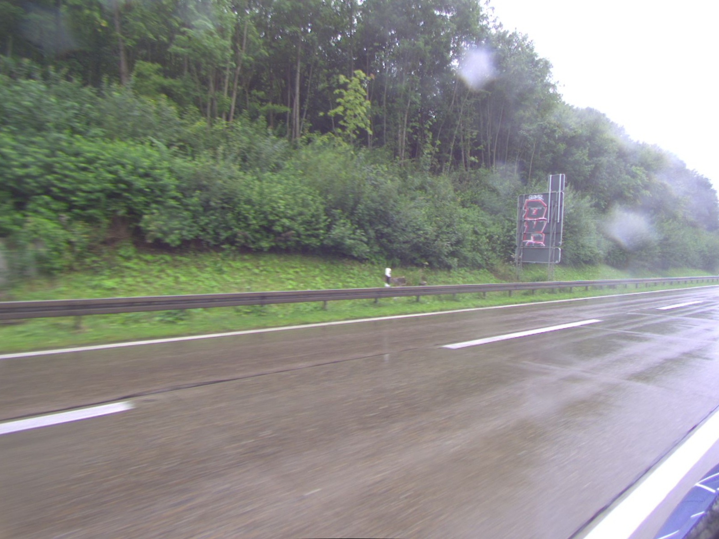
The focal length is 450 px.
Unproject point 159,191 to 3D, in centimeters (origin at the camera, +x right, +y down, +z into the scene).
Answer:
(-632, -237, 1395)

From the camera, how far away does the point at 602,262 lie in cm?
3669

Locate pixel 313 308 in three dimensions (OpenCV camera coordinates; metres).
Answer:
(-1.27, 1.04, 12.26)

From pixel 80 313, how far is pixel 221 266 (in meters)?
6.34

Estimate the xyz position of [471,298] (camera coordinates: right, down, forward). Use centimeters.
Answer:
(435, 106, 1742)

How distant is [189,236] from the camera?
46.9 feet

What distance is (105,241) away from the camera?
1332 cm

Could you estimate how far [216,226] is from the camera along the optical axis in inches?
601

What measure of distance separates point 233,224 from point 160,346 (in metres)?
7.27

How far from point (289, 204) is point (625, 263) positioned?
34014 millimetres

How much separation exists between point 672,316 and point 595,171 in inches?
1465

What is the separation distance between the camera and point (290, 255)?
17260 mm

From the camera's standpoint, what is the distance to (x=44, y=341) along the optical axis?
7786 mm

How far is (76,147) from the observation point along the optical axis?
1317 cm

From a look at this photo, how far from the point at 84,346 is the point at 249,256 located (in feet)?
28.1

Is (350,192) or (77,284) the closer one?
(77,284)

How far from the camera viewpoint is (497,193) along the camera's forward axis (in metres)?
31.4

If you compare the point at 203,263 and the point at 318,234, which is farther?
the point at 318,234

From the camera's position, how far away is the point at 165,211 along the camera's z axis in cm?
1403

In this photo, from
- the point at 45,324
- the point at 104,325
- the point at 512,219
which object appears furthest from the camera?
the point at 512,219

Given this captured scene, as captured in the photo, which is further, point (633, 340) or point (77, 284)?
point (77, 284)

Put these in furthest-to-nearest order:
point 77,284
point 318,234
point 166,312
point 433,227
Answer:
point 433,227
point 318,234
point 77,284
point 166,312

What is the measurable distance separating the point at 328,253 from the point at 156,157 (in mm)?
7494
